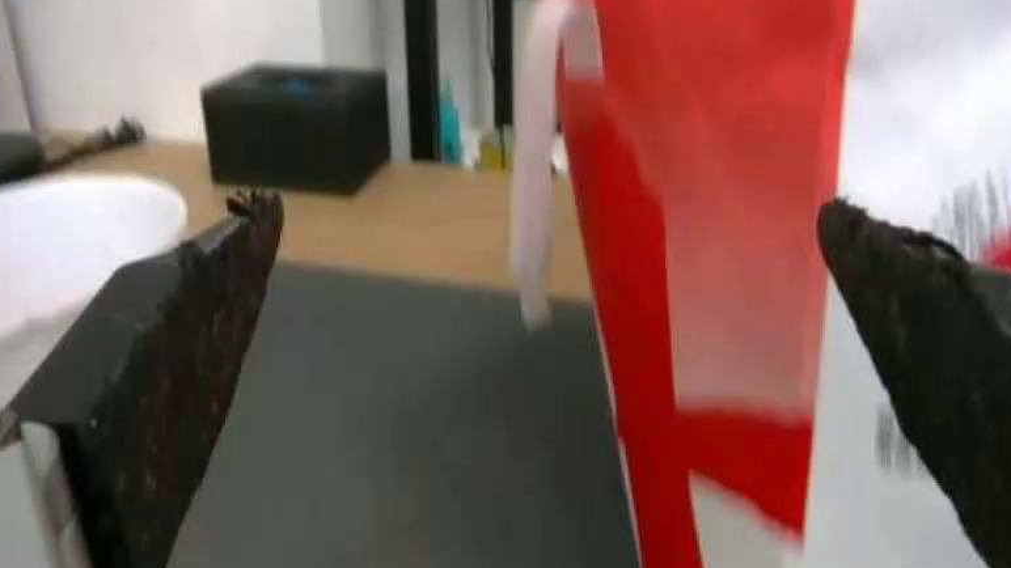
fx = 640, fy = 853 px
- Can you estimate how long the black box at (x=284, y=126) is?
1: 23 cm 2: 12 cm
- 1
